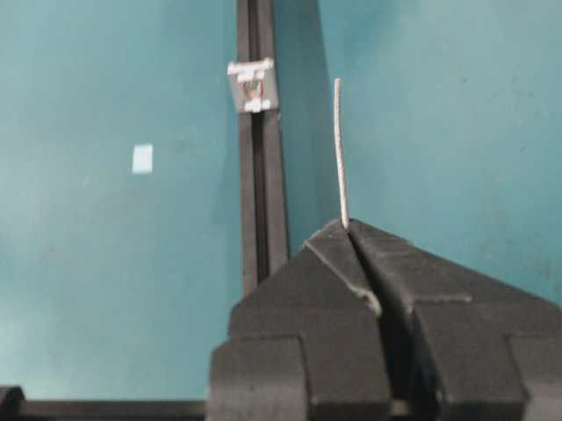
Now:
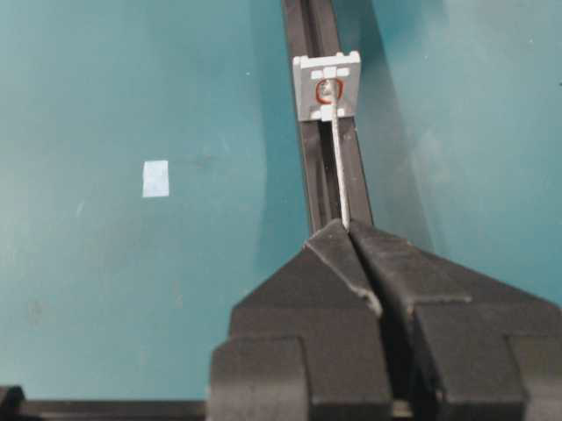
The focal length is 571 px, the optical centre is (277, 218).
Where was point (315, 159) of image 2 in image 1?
[246, 140]
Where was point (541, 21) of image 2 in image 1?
[458, 30]
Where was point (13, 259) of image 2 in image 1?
[36, 218]
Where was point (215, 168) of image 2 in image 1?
[187, 152]
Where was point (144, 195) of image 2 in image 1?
[133, 172]
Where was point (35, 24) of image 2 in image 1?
[60, 44]
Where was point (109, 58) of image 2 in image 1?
[114, 69]
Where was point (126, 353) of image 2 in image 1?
[112, 284]
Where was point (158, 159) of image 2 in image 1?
[144, 143]
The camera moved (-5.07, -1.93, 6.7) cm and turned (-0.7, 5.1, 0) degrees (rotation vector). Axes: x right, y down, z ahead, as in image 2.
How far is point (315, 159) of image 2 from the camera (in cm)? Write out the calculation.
Match in image 1: (246, 140)
Lens distortion: small
Corrected for the turn = (246, 140) rotated by (0.7, -5.1, 0) degrees = (195, 132)
Shift in x = 195 - 315 = -120 px
Pixels from centre = 195 - 277 = -82 px
Depth = (focal length × move right - pixels from centre × move ahead) / shift = (571 × (-5.07) - (-82) × 6.7) / (-120) = (-2894.97 - (-549.4)) / (-120) = -2345.57 / (-120) = 19.5 cm
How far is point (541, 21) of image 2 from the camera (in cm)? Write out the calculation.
Match in image 1: (458, 30)
Lens distortion: small
Corrected for the turn = (458, 30) rotated by (0.7, -5.1, 0) degrees = (404, 27)
Shift in x = 404 - 541 = -137 px
Pixels from centre = 404 - 277 = 127 px
Depth = (focal length × move right - pixels from centre × move ahead) / shift = (571 × (-5.07) - 127 × 6.7) / (-137) = (-2894.97 - 850.9) / (-137) = -3745.87 / (-137) = 27.3 cm
